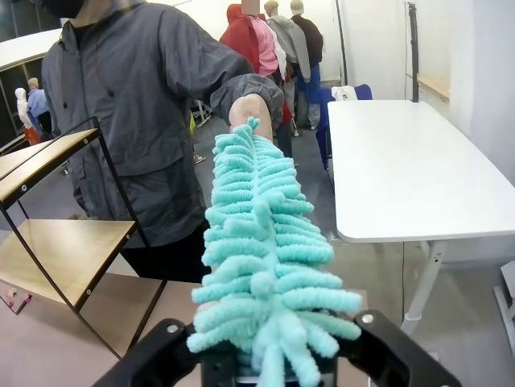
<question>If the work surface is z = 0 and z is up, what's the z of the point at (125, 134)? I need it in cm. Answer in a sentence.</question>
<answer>Its height is 28.0 centimetres.</answer>
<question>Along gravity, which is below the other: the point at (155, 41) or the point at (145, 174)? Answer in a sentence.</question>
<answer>The point at (145, 174) is lower.</answer>
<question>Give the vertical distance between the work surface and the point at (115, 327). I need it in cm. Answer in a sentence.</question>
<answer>Its height is 0.0 centimetres.</answer>
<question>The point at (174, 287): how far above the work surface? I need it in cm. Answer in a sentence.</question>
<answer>Its height is 0.0 centimetres.</answer>
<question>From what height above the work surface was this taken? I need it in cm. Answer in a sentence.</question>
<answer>The camera is at 42.3 centimetres.</answer>
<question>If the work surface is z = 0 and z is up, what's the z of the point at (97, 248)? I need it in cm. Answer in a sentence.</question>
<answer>It's 16.4 centimetres up.</answer>
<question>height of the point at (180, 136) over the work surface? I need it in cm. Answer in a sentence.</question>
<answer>It's 23.1 centimetres up.</answer>
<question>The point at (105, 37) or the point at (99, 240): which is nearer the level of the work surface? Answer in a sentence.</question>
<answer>The point at (99, 240) is lower.</answer>
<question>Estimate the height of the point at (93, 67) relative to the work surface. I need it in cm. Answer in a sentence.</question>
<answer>Its height is 44.0 centimetres.</answer>
